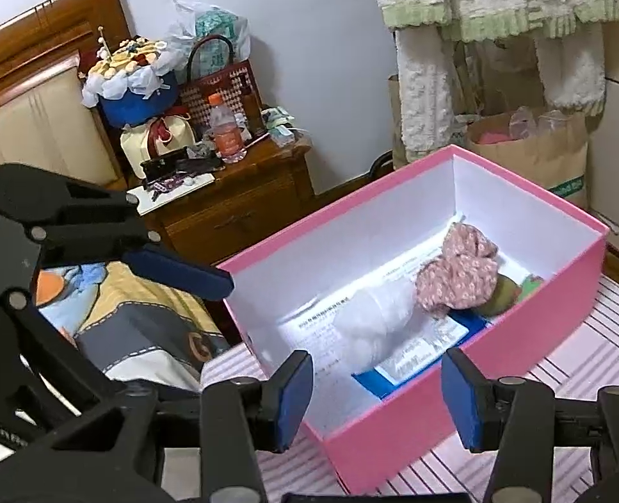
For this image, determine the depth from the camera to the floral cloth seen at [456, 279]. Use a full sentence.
The distance from the camera to the floral cloth seen at [456, 279] is 0.418 meters.
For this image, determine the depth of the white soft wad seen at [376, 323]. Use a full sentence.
The distance from the camera to the white soft wad seen at [376, 323] is 0.410 meters.
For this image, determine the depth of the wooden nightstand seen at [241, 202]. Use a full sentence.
The distance from the camera to the wooden nightstand seen at [241, 202] is 1.170 meters.
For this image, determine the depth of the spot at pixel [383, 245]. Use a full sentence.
The distance from the camera to the spot at pixel [383, 245] is 0.511 meters.
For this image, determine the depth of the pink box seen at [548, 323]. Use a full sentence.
The distance from the camera to the pink box seen at [548, 323] is 0.355 meters.
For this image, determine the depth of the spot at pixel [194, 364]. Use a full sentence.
The distance from the camera to the spot at pixel [194, 364] is 0.905 meters.
